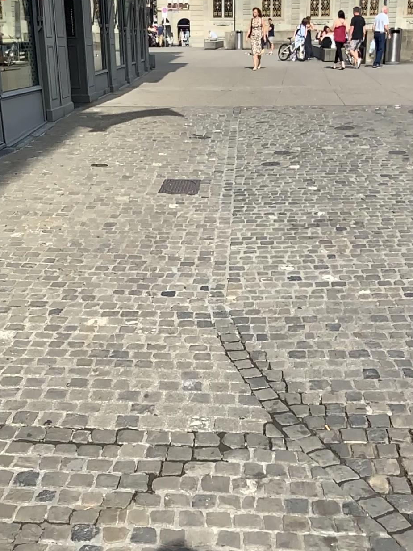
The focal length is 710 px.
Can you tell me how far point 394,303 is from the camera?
13.5ft

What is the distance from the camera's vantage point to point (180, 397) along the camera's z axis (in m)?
3.16

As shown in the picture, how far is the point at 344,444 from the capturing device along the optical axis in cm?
280

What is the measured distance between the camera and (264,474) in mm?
2617

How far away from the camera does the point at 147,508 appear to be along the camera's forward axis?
242cm

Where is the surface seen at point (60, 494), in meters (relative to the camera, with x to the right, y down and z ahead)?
(-0.52, 0.77, 2.48)

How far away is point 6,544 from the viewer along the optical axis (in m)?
2.20

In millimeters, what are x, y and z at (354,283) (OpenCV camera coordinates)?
(924, 51, 4436)

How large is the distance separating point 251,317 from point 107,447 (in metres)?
1.44

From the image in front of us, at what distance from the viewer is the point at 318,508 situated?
2434 mm

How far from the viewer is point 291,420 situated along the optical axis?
9.76 ft

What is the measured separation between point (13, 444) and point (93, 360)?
2.54ft

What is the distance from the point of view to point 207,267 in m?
4.74

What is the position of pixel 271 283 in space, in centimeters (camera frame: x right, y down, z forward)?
(40, 5, 445)
